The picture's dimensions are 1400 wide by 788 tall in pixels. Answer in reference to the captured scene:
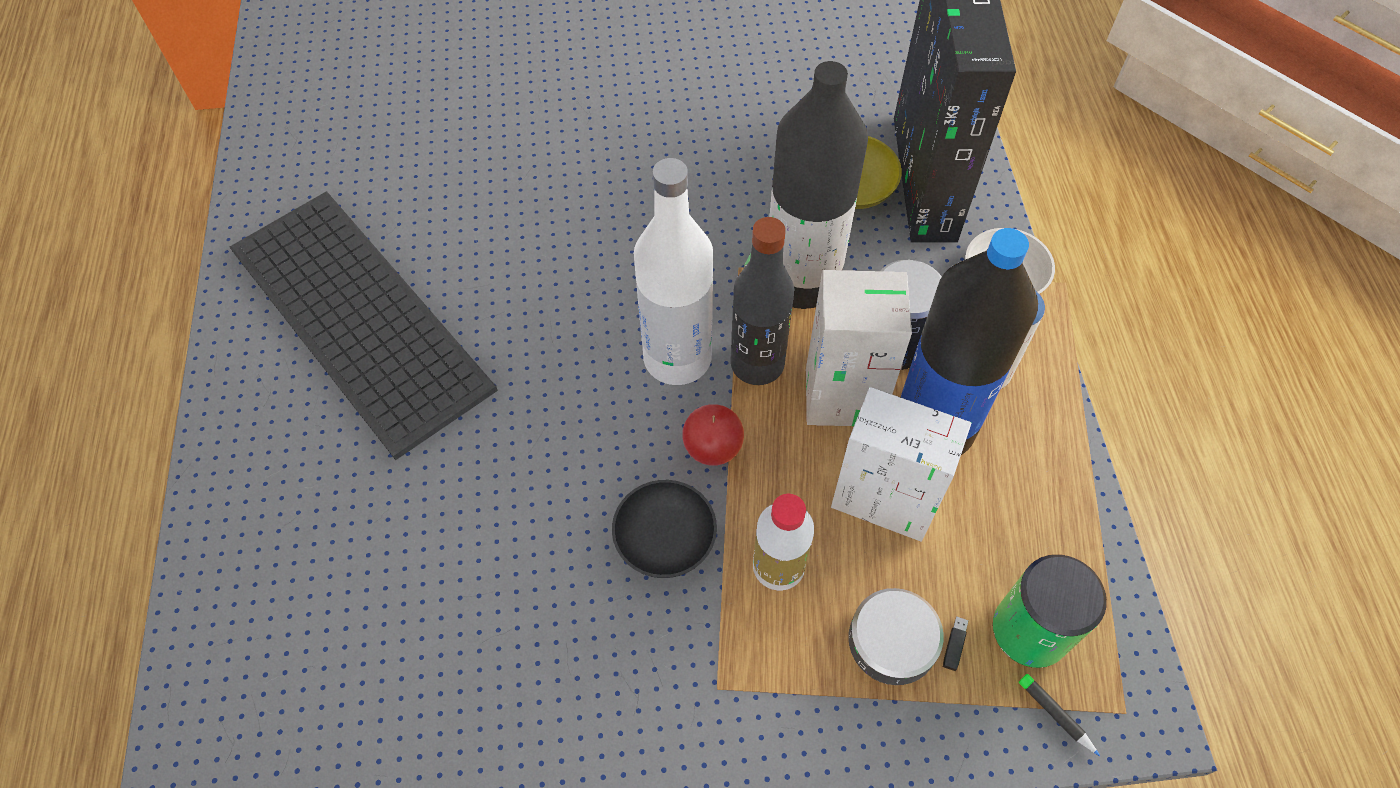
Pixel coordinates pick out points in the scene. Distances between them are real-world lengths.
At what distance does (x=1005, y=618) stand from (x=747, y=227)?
546 mm

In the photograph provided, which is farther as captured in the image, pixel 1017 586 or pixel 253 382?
pixel 253 382

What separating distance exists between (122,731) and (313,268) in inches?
43.07

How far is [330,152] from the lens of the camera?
1310mm

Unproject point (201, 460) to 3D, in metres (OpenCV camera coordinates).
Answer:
(-0.524, 0.070, 1.098)

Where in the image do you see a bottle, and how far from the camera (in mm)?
[762,308], 1015 mm

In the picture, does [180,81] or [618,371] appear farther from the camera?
[180,81]

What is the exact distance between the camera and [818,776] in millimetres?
940

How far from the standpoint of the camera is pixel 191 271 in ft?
7.505

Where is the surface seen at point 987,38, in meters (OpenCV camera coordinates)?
(0.283, -0.350, 1.027)

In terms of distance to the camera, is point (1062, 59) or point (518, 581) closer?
point (518, 581)

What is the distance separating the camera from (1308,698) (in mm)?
1826

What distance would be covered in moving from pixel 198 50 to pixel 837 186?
1951mm

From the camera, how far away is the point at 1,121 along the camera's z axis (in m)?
2.509

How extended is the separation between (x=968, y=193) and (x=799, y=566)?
0.472 metres

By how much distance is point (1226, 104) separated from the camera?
6.964 feet

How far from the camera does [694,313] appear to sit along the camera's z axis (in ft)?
3.380

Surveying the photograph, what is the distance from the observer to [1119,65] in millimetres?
2593
